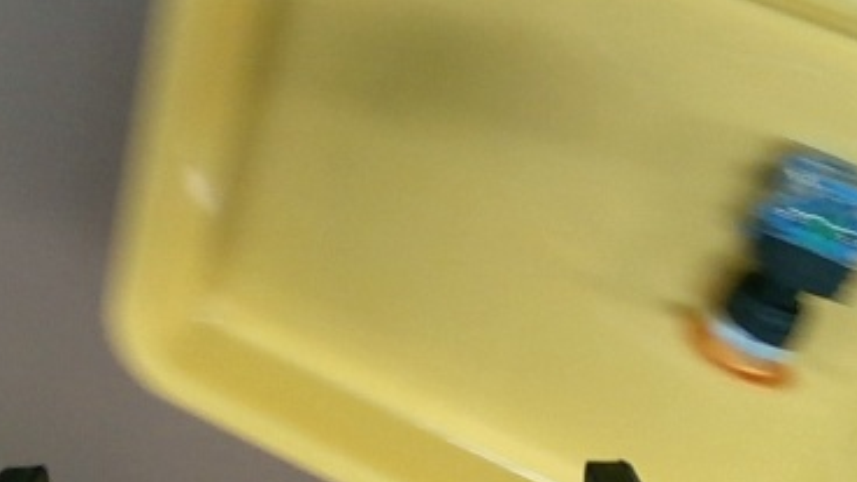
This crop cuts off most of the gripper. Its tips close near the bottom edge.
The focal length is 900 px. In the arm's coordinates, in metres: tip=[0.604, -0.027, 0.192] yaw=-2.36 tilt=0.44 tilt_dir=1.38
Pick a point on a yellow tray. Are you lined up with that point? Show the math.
Yellow tray: pixel (397, 403)
Going straight down, the gripper lands at: (529, 142)
Offset right in the picture ≈ -0.052 m
Offset up in the picture ≈ -0.127 m
Picture right, in the arm's axes = (cos(yaw), sin(yaw)) = (cos(-2.36), sin(-2.36)) = (-0.710, -0.704)
Picture up, in the arm's axes = (-sin(yaw), cos(yaw)) = (0.704, -0.710)
Move = offset right × picture right + offset up × picture up = -0.052 × (-0.710, -0.704) + (-0.127) × (0.704, -0.710) = (-0.052, 0.127) m
New position = tip + move = (0.604, -0.027) + (-0.052, 0.127) = (0.552, 0.100) m
Length of the move = √((-0.052)² + 0.127²) = 0.137 m
Lined up (within 0.02 m)? 0.137 ≥ 0.02, so no
